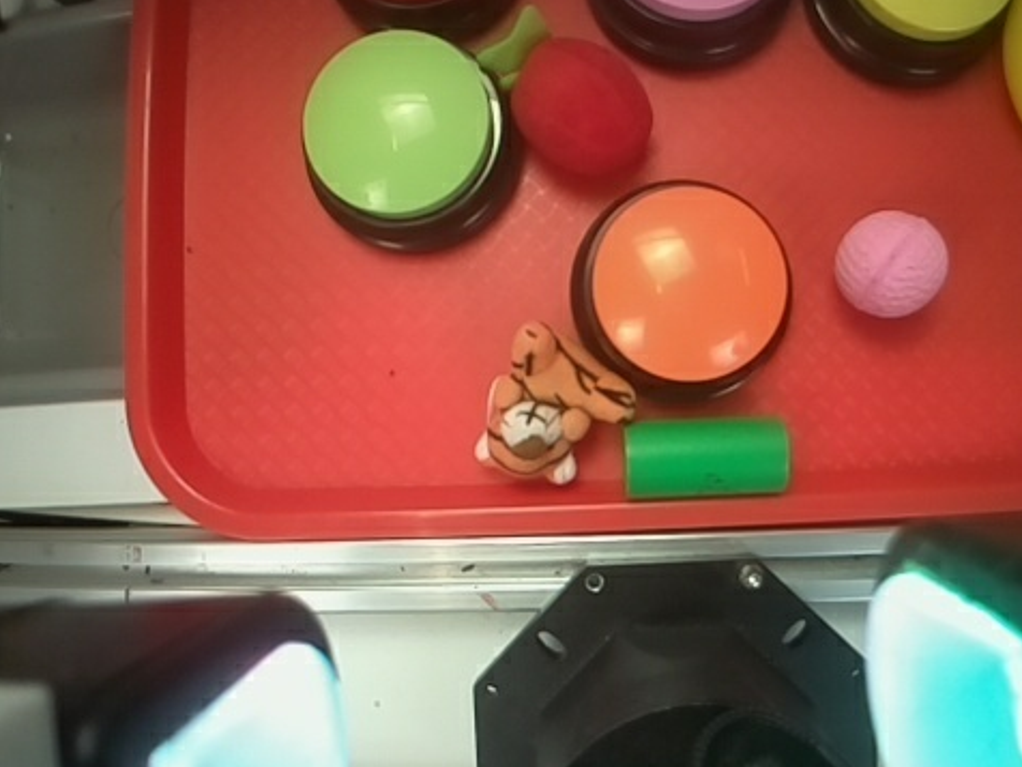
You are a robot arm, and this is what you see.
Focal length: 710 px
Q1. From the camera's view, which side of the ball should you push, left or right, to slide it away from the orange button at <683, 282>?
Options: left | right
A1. left

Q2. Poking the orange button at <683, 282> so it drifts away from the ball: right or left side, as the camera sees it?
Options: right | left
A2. right

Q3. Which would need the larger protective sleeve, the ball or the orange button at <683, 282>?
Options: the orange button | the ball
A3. the orange button

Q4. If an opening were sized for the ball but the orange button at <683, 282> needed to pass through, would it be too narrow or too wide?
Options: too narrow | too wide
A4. too narrow

